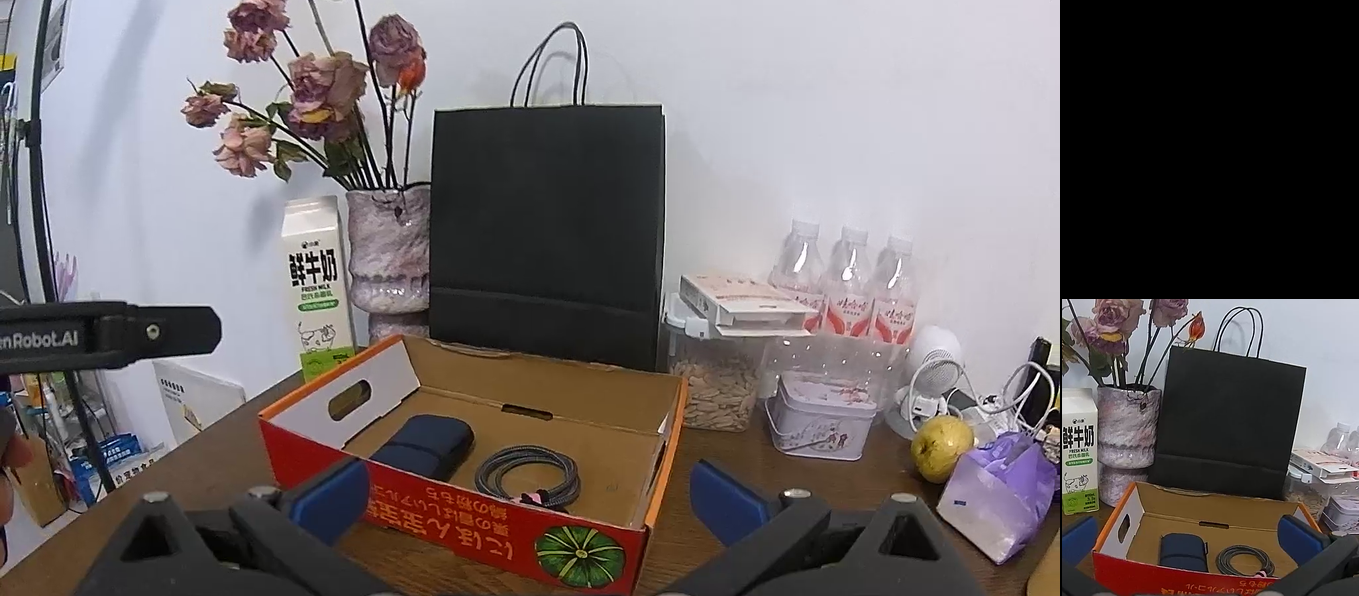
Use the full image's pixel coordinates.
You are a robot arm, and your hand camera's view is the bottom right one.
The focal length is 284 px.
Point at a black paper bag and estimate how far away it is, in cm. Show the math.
Location: (1227, 423)
Edges: (1214, 492), (1239, 355)
Size in the image = sqrt((1239 - 1214)^2 + (492 - 355)^2) = 139 px
True size ≈ 26.1 cm
Distance from the camera = focal length * true size / size in the image = 284 * 26.1 / 139 = 53.3 cm
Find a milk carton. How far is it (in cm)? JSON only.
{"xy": [1075, 453], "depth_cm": 47.6}
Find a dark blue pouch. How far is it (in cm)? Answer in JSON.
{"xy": [1183, 546], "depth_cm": 41.9}
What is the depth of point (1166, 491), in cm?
52.8
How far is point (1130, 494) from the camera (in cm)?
48.4
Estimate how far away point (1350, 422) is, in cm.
61.1
